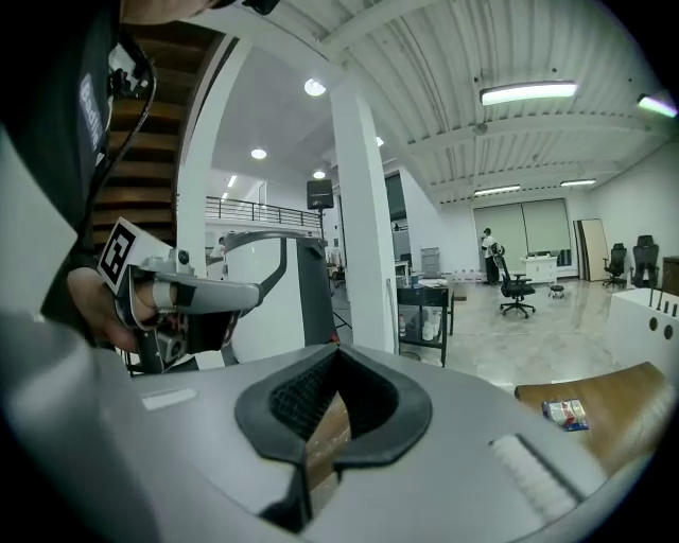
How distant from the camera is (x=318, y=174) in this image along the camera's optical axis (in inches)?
259.73

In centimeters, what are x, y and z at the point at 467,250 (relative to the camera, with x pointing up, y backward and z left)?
(46.7, -446.1, -420.9)

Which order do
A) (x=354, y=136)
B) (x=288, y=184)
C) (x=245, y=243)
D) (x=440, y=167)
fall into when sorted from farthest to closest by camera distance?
(x=288, y=184)
(x=440, y=167)
(x=354, y=136)
(x=245, y=243)

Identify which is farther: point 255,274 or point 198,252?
point 255,274

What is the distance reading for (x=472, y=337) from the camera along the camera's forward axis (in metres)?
1.64

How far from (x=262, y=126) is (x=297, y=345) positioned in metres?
5.93

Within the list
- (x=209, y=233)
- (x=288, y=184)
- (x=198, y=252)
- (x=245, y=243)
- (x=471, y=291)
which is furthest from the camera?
(x=288, y=184)

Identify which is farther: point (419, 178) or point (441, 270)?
point (441, 270)

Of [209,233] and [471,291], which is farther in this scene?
[209,233]

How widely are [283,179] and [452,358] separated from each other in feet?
26.32

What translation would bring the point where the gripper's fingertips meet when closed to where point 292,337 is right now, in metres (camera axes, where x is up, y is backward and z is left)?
(-0.379, -0.773, 0.274)

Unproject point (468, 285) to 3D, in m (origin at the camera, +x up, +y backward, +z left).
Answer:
(-0.655, -4.202, -4.022)

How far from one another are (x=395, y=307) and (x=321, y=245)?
2.182 feet

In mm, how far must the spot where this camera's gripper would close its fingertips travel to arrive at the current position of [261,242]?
869

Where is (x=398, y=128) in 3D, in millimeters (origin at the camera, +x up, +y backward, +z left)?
(1876, -1737, -806)

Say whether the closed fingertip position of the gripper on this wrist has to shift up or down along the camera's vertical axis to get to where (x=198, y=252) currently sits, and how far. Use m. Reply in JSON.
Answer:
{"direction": "up", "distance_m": 0.093}

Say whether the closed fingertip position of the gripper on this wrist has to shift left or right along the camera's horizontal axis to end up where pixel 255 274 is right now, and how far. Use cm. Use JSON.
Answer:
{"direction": "left", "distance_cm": 45.2}

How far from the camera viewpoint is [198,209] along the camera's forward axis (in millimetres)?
425

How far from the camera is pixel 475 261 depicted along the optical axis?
14.058 feet

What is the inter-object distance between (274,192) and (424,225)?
6.51 meters

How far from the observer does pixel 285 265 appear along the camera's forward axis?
3.001ft

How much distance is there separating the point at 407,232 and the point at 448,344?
5.27m

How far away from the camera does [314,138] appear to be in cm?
467.8

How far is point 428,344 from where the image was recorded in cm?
120.9

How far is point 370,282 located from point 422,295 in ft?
2.01

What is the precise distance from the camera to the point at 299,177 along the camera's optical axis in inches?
275.20

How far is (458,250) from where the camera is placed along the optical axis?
464.8cm
